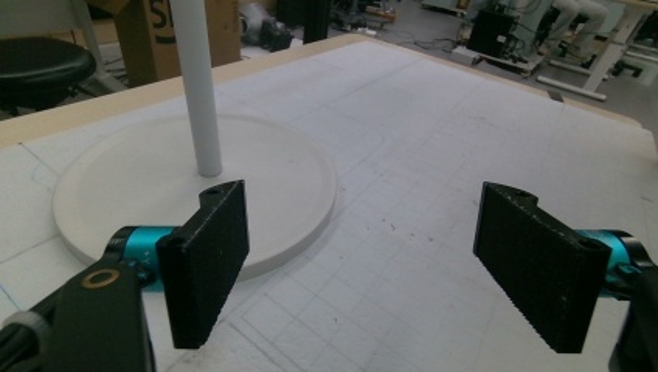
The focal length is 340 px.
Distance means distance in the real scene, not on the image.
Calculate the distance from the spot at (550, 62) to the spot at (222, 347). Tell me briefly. 386.5 centimeters
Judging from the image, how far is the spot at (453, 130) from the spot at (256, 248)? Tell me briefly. It's about 30.3 centimeters.
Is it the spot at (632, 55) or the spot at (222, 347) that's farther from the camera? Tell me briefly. My answer is the spot at (632, 55).
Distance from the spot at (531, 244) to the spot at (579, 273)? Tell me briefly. Roughly 1.4 centimeters.
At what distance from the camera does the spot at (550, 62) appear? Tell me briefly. Its depth is about 314.6 centimeters.
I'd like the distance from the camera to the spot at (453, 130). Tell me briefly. Approximately 41.8 centimeters.
